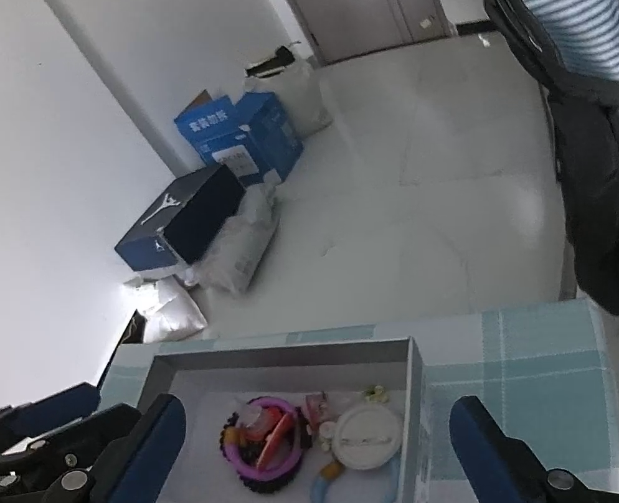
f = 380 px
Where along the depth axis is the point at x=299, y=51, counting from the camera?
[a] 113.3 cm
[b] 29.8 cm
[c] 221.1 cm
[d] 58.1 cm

[c] 221.1 cm

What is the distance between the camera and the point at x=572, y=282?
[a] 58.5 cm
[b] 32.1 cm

[a] 58.5 cm

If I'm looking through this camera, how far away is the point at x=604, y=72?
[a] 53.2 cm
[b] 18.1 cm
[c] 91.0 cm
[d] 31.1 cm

[b] 18.1 cm

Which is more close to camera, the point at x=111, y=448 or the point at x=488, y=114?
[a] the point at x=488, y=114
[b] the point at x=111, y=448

[b] the point at x=111, y=448

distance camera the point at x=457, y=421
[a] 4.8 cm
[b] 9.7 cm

[b] 9.7 cm

